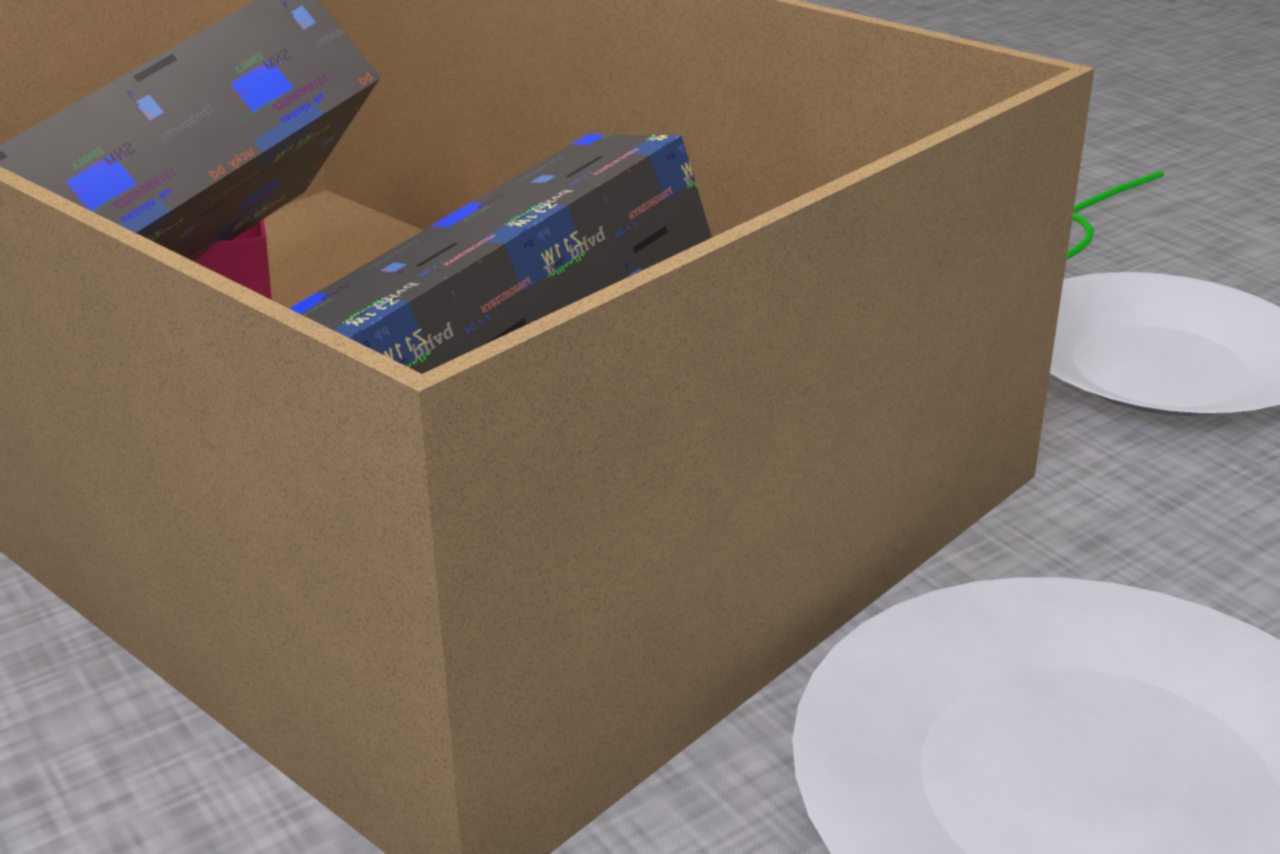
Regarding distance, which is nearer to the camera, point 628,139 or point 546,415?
point 546,415

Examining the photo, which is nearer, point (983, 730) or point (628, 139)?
point (983, 730)

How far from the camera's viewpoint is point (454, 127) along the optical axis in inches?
40.28

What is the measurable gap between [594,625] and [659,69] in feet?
1.38

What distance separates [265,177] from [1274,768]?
0.55 m

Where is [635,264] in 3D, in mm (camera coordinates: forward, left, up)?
(727, 2, 76)

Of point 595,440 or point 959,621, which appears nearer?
point 595,440

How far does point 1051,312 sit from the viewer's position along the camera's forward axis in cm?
76.0

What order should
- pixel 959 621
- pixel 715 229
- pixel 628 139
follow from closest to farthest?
pixel 959 621
pixel 628 139
pixel 715 229

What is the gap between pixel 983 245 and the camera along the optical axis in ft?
2.24

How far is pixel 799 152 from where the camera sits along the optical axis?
0.83m

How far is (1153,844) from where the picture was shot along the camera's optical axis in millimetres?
587

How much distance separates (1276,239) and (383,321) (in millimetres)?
705

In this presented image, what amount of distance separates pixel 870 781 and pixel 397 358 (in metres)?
0.26

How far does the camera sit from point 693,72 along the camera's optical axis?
0.86 m

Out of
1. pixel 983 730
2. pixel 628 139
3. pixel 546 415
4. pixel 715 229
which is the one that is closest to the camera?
pixel 546 415

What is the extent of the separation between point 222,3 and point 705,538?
0.63 meters

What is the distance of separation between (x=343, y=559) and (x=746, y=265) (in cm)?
17.4

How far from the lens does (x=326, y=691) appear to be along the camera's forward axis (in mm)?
571

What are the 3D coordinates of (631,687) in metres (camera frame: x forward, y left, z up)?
(0.593, 0.003, -0.100)

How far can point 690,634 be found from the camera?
2.006 ft

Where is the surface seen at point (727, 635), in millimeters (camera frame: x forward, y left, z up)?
(633, -36, -85)

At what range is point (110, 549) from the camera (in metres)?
0.66
